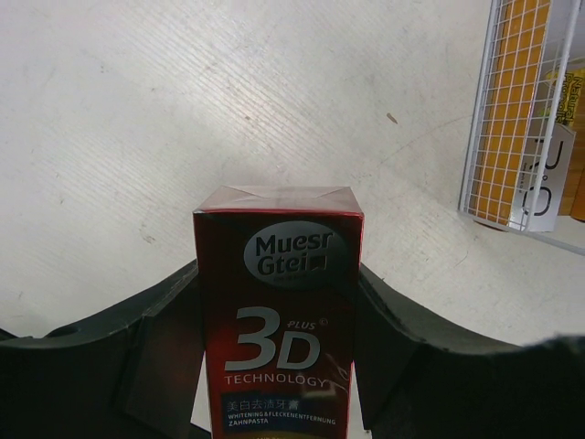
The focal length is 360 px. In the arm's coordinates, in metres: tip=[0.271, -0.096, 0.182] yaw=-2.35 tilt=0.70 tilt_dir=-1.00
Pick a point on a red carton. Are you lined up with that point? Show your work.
Red carton: pixel (279, 249)
Going straight down, the gripper lands at: (278, 264)
Offset right in the picture ≈ -0.005 m
Offset up in the picture ≈ 0.016 m
Picture right, in the arm's axes = (cos(yaw), sin(yaw)) = (cos(-2.35), sin(-2.35)) = (-0.703, -0.711)
Picture up, in the arm's axes = (-sin(yaw), cos(yaw)) = (0.711, -0.703)
Move = offset right * picture right + offset up * picture up = -0.005 * (-0.703, -0.711) + 0.016 * (0.711, -0.703) = (0.015, -0.008) m
Target = tip + move = (0.271, -0.096) + (0.015, -0.008) = (0.286, -0.104) m
Distance to move = sqrt(0.015^2 + (-0.008)^2) = 0.017 m
Lined up (within 0.02 m)? 0.017 < 0.02, so yes
